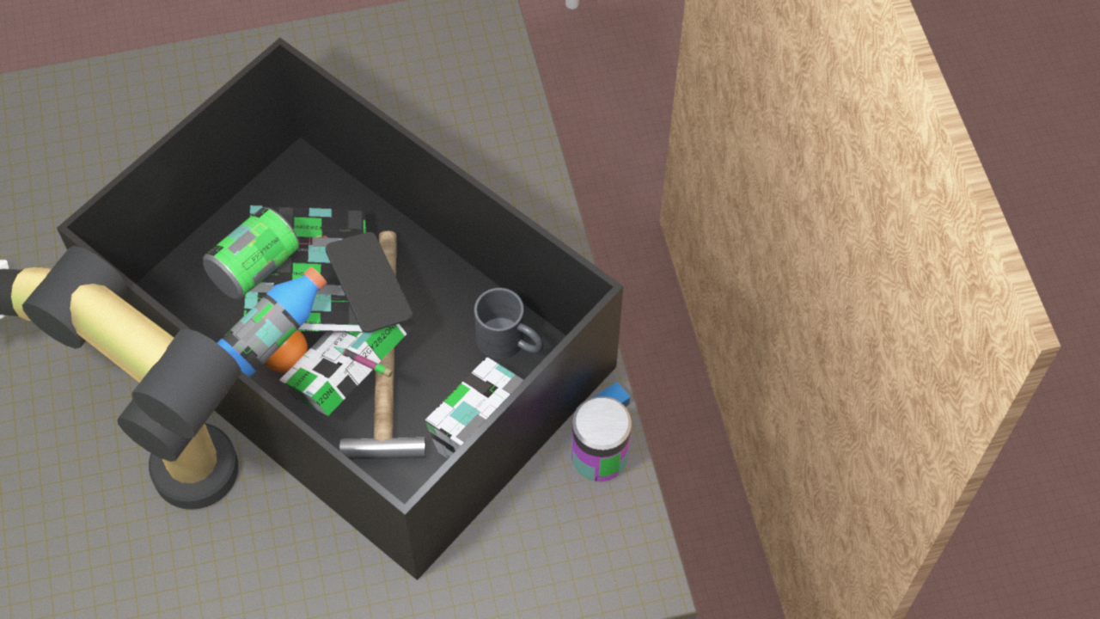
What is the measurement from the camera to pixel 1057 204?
3.383 meters

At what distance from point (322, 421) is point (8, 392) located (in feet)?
1.405

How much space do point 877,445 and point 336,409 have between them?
2.359ft

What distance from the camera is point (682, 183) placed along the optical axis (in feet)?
10.069

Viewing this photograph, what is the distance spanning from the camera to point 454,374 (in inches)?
89.09

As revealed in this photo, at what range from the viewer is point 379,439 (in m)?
2.188

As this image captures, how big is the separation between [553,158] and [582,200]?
0.944 metres

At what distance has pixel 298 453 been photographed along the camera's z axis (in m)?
2.079

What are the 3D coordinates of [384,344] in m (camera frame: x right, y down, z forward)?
(-0.217, 0.046, 2.191)

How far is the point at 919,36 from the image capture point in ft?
5.899

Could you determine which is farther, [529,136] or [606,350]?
[529,136]

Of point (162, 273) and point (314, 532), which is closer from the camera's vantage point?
point (314, 532)

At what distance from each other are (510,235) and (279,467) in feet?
1.409

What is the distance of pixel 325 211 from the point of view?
2.328 meters

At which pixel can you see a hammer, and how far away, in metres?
(384, 402), 2.213 metres

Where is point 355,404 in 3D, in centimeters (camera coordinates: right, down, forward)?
(-26.1, 12.7, 224.0)

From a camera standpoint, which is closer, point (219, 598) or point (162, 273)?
point (219, 598)

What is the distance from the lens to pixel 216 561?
213.4cm
